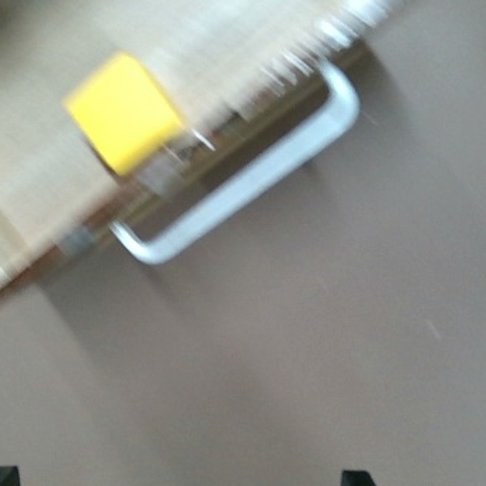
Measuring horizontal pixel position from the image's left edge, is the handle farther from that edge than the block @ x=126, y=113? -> Yes.
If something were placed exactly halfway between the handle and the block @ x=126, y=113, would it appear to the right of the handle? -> No.
